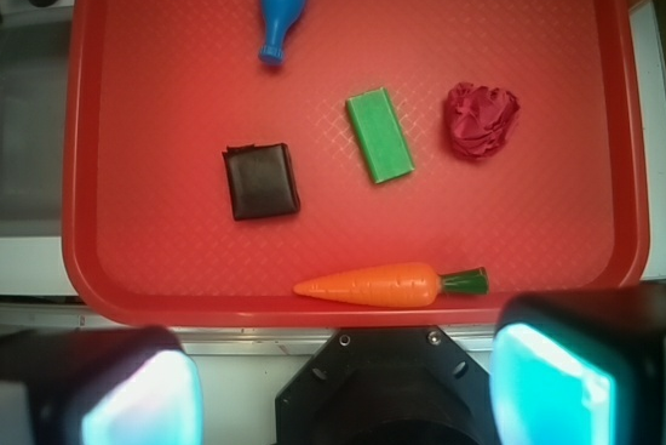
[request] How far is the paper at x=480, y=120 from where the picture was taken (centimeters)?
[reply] 27.3 cm
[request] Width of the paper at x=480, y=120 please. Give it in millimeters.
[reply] 46 mm
